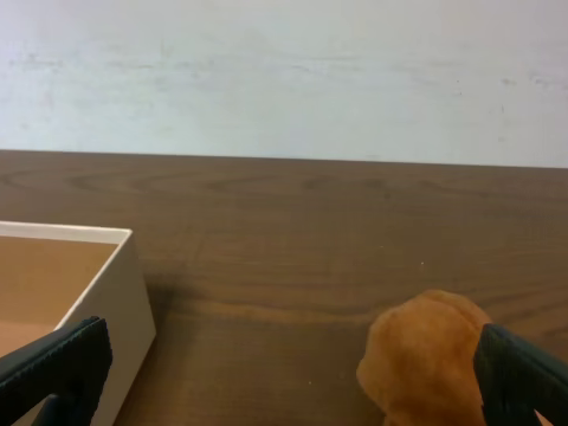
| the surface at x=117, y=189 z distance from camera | 52.0 centimeters |
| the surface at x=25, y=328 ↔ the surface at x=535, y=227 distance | 53.3 centimeters |
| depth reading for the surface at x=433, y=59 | 53.4 centimeters |
